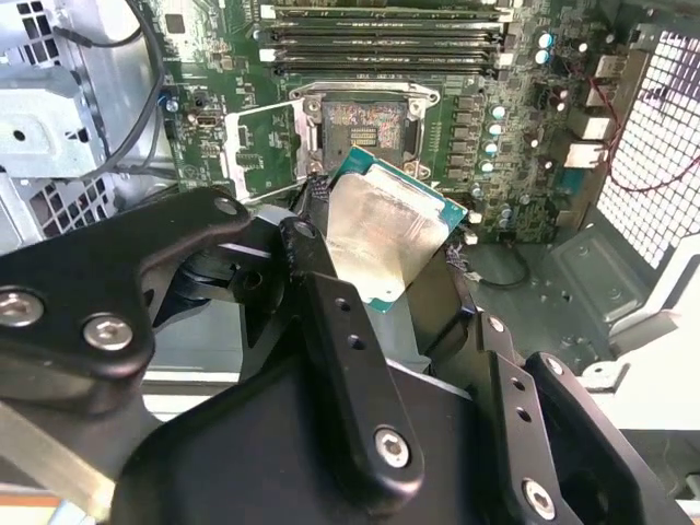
Operator: Can you estimate how far the spot at pixel x=642, y=403 is from the spot at pixel x=399, y=452? Give it in centimetres.
Robot: 25.9 cm
Operator: Between the spot at pixel x=650, y=212 and the spot at pixel x=563, y=324, how far is it? Give it in centimetres.
Robot: 8.5 cm
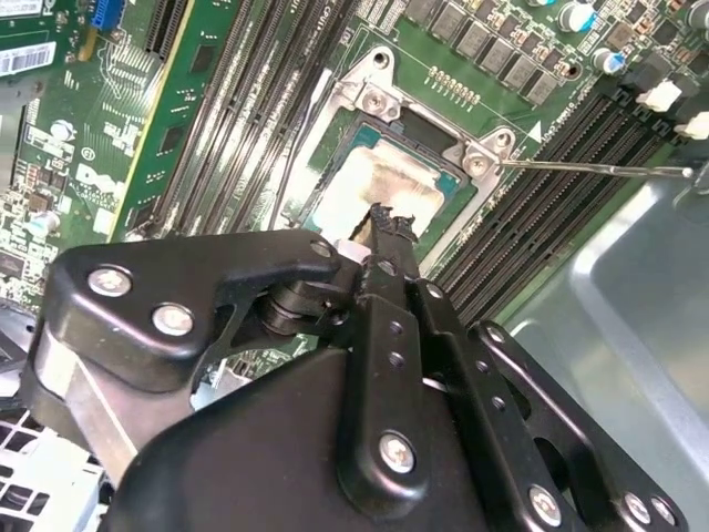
Operator: Can you estimate how far the spot at pixel x=455, y=499 is from the spot at pixel x=568, y=78? Give it in centimetres.
Robot: 15.1 cm
Operator: Between the spot at pixel x=646, y=273 and the spot at pixel x=441, y=304, how far is it? Give it in centimetres.
Robot: 9.9 cm
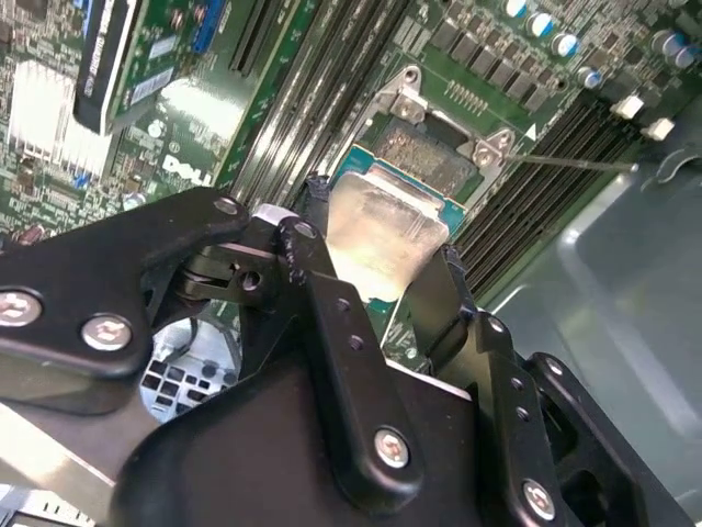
Operator: Can you estimate how far the spot at pixel x=405, y=240 is from the spot at pixel x=89, y=291? Give it in centimetres.
Robot: 10.1 cm
Operator: Between the spot at pixel x=630, y=58 and the spot at pixel x=139, y=228, how far is it? Give it in centimetres.
Robot: 21.3 cm
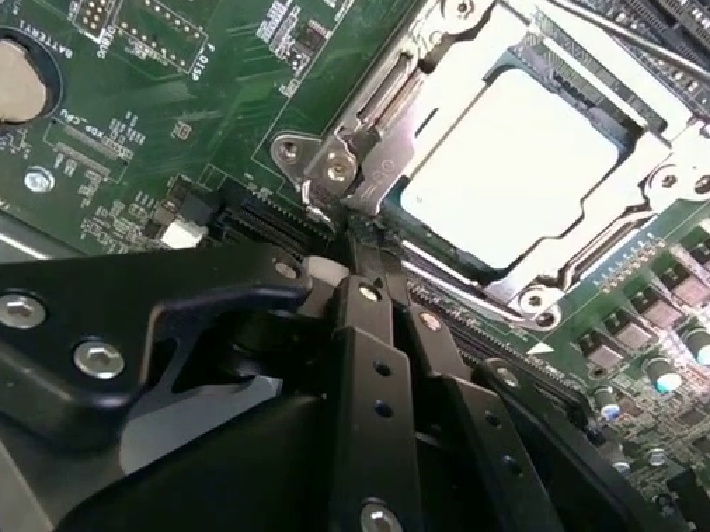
Operator: Can you estimate how far the spot at pixel x=646, y=111 is from the spot at pixel x=397, y=250? Give it in centimetres.
Robot: 6.9 cm
Operator: Between the spot at pixel x=213, y=518 and the spot at pixel x=439, y=24, how far is it? Give it in centimetres.
Robot: 10.9 cm
